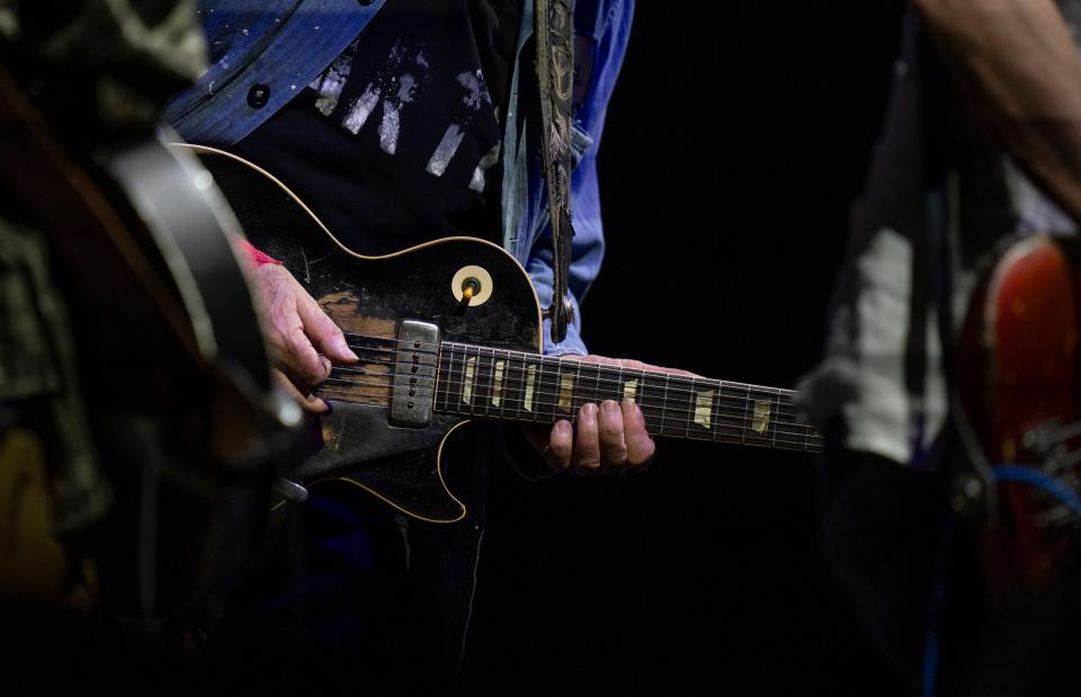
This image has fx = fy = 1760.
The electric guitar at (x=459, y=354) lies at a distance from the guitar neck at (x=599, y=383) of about 12cm.
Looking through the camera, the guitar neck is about 144cm away.
